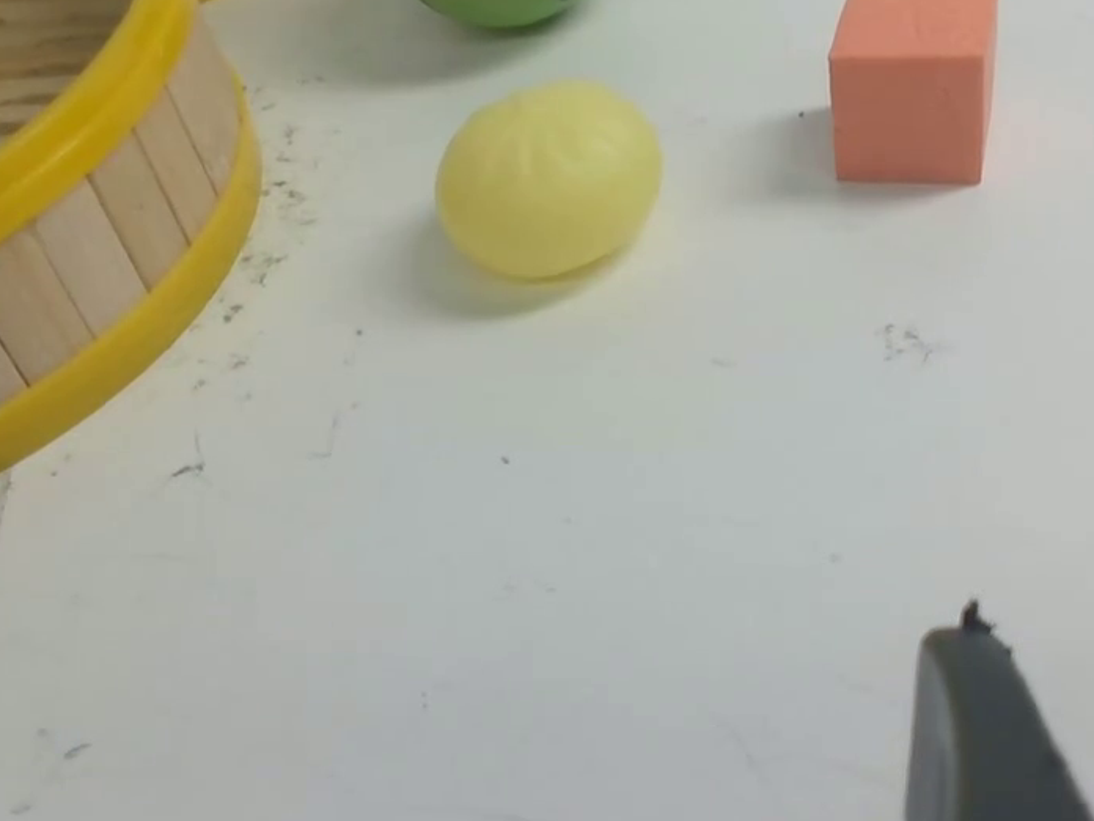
Q: How wide does the outer yellow bun measure?
[A] 52 millimetres
[B] 28 millimetres
A: A
Q: need distance the counter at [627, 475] to the outer yellow bun at [549, 180]
[A] 39 millimetres
[B] 217 millimetres
[C] 69 millimetres
[D] 122 millimetres
A: C
Q: Say the depth of the outer yellow bun.
[A] 309 millimetres
[B] 1183 millimetres
[C] 605 millimetres
A: A
